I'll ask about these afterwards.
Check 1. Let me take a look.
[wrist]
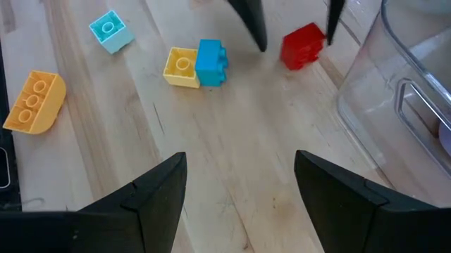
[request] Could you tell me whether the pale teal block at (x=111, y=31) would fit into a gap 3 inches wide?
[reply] yes
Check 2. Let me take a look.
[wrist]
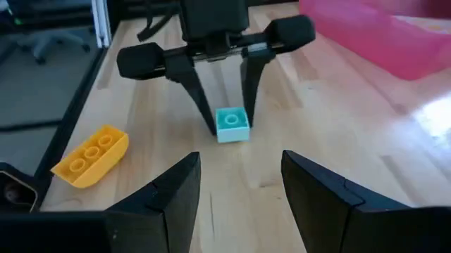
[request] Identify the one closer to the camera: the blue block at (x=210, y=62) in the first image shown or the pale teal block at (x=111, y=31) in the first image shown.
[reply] the blue block
